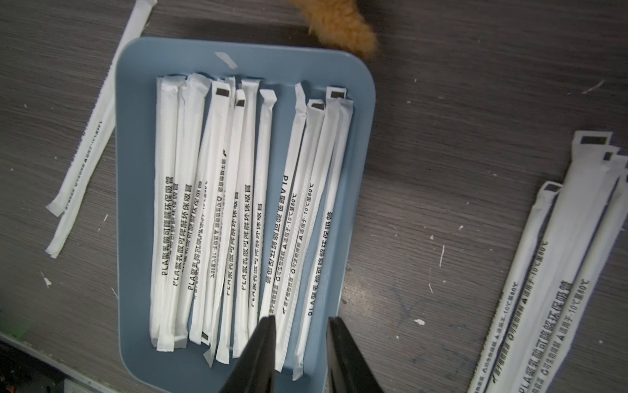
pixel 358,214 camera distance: 186 millimeters
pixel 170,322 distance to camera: 213 millimeters
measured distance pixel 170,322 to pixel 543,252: 314 millimeters
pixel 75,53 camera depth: 215 millimeters
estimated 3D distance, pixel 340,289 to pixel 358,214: 59 millimeters
